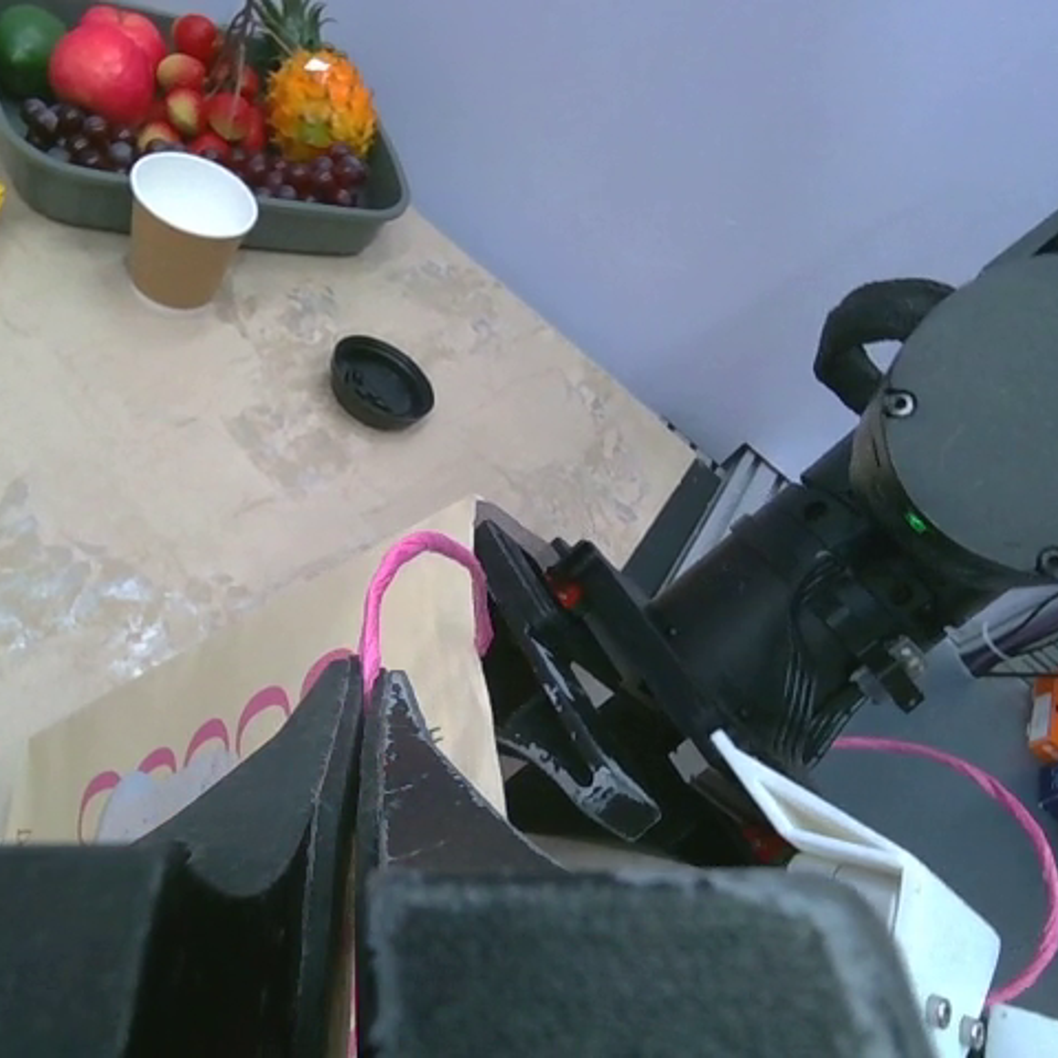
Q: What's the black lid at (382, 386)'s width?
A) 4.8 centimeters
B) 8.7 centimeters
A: B
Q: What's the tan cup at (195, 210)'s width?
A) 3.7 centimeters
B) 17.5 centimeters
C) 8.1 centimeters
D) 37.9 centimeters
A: C
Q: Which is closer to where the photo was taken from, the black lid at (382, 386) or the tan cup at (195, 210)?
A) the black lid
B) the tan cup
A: B
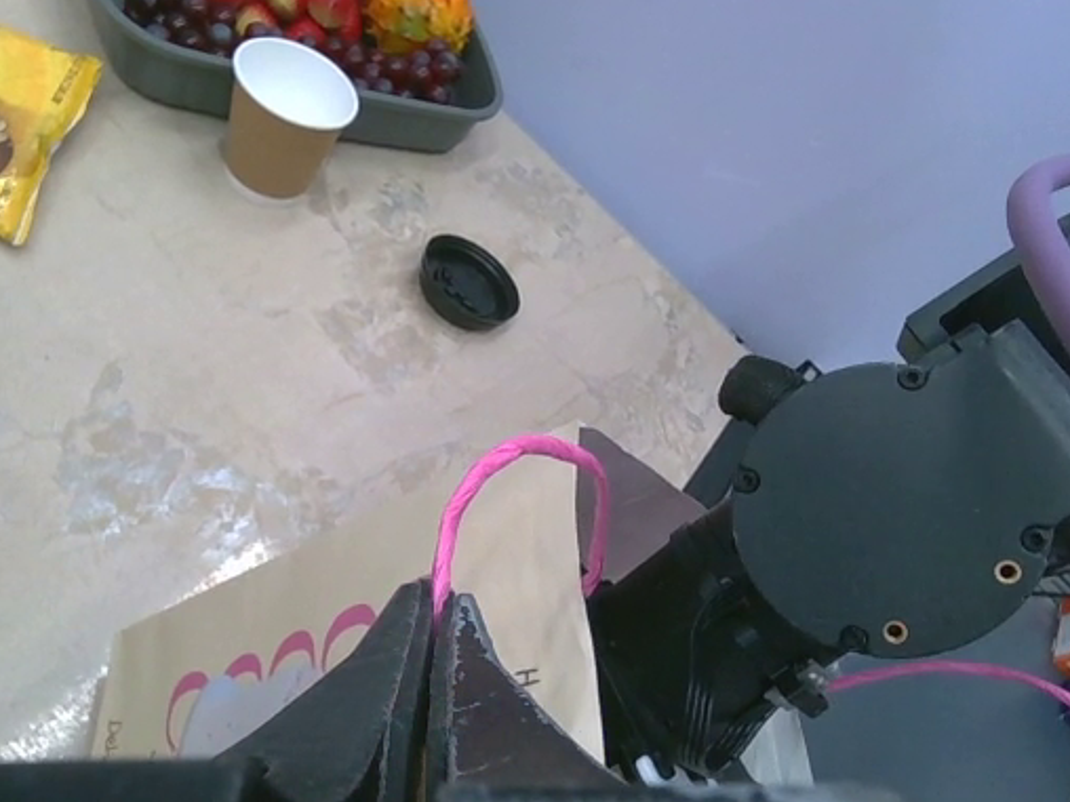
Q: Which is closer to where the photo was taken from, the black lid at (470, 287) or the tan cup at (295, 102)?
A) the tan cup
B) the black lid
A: A
